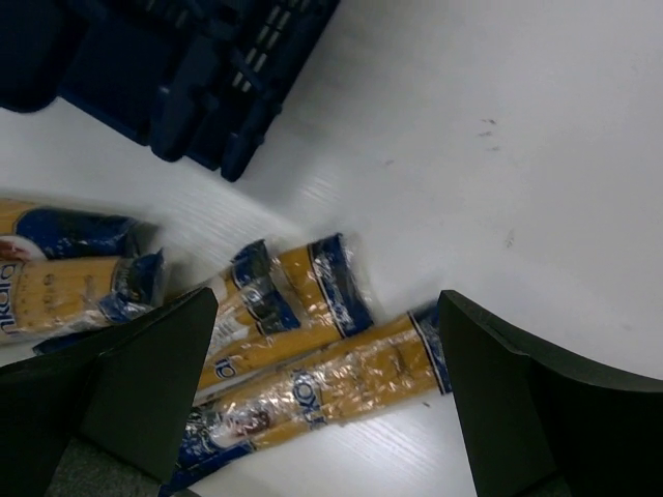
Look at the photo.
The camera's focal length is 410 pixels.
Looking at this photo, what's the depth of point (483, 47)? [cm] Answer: 33.4 cm
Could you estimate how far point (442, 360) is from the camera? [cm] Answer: 31.1 cm
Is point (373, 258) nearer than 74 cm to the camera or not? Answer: yes
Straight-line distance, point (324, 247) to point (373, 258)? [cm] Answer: 4.6 cm
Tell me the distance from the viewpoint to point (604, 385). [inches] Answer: 2.4 in
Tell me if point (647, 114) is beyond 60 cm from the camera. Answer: no
